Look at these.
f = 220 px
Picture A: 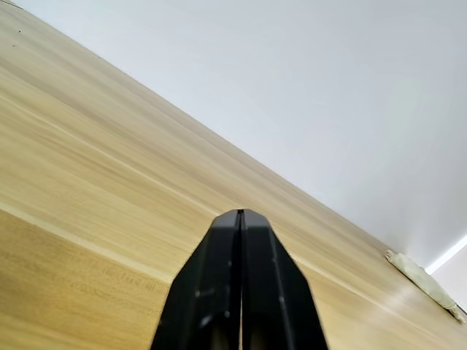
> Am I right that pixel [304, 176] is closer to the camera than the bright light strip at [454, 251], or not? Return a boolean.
True
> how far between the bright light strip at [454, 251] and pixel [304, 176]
Approx. 641 mm.
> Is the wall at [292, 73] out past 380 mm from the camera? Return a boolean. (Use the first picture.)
True
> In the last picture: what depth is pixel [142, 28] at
Approx. 479 mm.
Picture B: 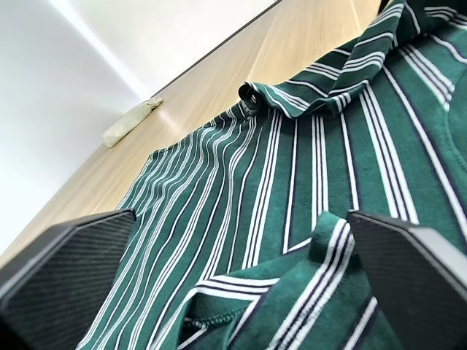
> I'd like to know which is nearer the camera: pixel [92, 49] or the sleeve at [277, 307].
The sleeve at [277, 307].
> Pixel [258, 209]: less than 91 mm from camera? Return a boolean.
False
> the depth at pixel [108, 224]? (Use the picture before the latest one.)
Approx. 166 mm.
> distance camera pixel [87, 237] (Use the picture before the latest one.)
Approx. 148 mm.
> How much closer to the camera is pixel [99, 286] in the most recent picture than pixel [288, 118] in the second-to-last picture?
526 mm.
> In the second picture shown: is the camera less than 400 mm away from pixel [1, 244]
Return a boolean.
False
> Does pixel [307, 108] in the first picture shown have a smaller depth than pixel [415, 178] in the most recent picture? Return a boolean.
False
